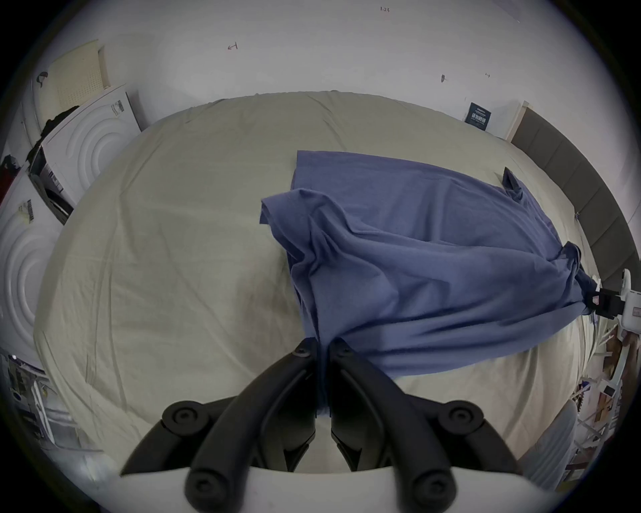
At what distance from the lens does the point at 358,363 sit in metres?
0.077

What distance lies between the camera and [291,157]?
25.7 centimetres

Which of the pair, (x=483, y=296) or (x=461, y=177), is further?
(x=461, y=177)

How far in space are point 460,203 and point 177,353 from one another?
1.236 ft

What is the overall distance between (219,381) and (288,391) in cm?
9.9

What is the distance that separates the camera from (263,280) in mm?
161

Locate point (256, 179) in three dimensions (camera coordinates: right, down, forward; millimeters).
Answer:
(-85, -103, 230)

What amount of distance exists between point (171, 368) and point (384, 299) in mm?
197

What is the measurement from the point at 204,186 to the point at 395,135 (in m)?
0.374

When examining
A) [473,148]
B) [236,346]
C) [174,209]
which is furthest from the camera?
[473,148]

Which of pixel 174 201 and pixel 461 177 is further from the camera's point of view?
pixel 461 177

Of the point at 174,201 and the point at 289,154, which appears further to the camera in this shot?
the point at 289,154

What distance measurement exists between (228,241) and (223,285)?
4.8cm

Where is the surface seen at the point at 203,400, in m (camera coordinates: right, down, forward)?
(-0.096, 0.118, 0.106)

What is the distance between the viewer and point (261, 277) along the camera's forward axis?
163 millimetres

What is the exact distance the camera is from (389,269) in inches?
6.37

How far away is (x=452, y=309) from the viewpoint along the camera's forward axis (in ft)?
0.496

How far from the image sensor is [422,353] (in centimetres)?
13.2

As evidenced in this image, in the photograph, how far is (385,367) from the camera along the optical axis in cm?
12.6

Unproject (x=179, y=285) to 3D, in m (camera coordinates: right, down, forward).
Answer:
(-0.141, 0.028, 0.154)

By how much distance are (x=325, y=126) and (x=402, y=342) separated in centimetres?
39.1

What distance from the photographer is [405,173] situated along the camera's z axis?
23.9cm

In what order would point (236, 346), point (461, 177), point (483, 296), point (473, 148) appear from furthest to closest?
point (473, 148)
point (461, 177)
point (483, 296)
point (236, 346)
